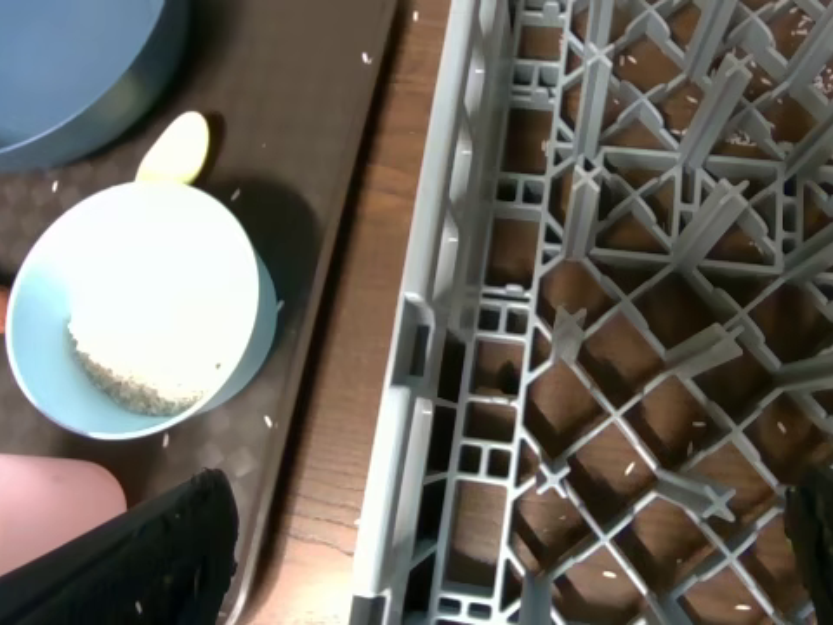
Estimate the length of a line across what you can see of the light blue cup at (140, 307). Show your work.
True span ≈ 12.0 cm
Edge pixels: (14, 371), (254, 250)
Span in the image = sqrt((254 - 14)^2 + (371 - 250)^2) = 269 px
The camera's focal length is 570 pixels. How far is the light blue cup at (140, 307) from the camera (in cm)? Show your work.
Depth = focal length * true span / span in the image = 570 * 12.0 / 269 = 25.4 cm
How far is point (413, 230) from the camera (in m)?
0.196
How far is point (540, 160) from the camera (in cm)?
29.9
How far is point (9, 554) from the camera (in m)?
0.205
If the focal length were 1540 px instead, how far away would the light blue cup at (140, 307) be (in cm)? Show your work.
Depth = focal length * true span / span in the image = 1540 * 12.0 / 269 = 68.7 cm
